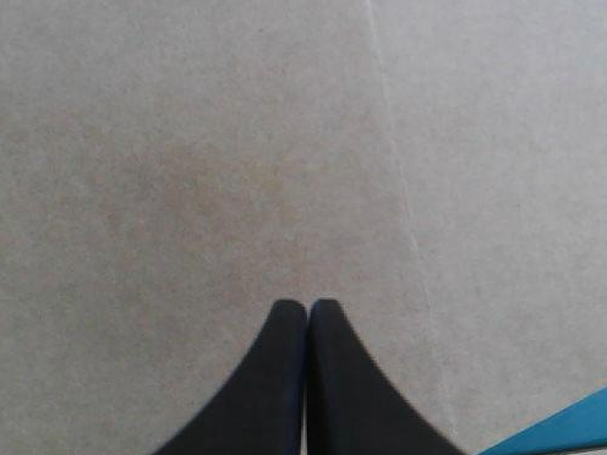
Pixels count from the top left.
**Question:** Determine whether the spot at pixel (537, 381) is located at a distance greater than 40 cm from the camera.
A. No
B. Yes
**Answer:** A

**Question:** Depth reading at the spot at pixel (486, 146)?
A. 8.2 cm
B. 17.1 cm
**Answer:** B

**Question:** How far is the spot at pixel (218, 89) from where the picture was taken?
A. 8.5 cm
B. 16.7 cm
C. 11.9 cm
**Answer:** B

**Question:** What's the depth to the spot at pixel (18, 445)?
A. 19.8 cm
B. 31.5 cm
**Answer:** A

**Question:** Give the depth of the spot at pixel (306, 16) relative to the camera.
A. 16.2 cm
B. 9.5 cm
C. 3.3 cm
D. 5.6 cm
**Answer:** A

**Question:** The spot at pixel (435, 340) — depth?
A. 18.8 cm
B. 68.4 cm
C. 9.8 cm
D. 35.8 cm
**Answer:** A

